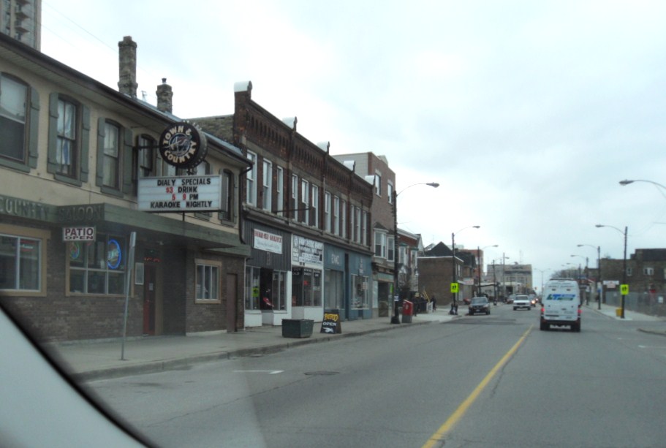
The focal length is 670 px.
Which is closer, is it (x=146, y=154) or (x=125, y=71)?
(x=146, y=154)

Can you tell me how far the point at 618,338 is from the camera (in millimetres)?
26297

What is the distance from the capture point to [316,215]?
3475 cm

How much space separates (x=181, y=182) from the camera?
19312 mm

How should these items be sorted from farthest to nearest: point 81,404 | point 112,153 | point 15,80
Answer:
point 112,153, point 15,80, point 81,404

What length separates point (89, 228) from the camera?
15359 millimetres

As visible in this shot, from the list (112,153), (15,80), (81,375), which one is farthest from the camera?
(112,153)

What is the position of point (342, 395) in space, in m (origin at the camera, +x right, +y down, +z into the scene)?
(0.15, 2.73, 10.77)

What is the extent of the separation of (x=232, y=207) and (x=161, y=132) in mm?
5648

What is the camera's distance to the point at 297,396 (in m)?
10.6

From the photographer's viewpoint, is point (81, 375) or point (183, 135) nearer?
point (81, 375)

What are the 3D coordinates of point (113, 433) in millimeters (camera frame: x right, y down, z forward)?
(-1840, 1754, 5648)

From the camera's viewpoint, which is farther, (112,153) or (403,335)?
(403,335)

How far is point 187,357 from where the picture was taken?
15.5 metres

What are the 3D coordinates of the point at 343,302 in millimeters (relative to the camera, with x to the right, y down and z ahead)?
(638, 4552, 39188)

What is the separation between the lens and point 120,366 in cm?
1311

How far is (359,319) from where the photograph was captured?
134 feet

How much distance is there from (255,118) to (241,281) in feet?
22.5

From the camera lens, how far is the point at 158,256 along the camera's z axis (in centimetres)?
2120

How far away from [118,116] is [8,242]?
5228 mm

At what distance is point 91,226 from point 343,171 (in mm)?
24148

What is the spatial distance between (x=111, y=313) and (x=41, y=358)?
45.0ft

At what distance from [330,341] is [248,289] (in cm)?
491
